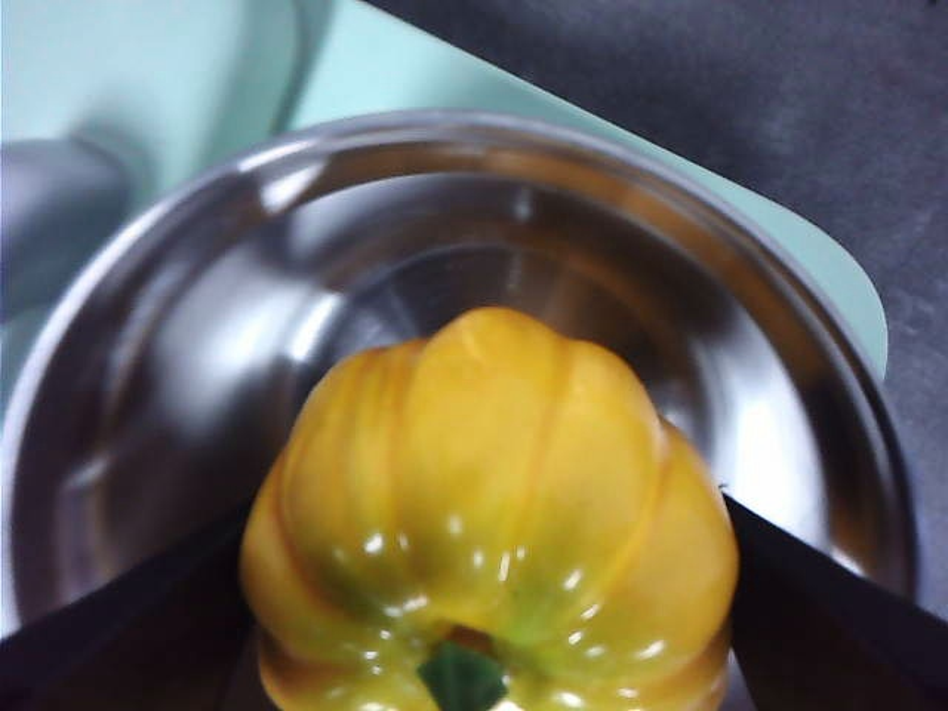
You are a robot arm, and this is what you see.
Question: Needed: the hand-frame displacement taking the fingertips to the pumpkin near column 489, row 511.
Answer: 1 millimeter to the left, 27 millimeters up and 39 millimeters back to get there.

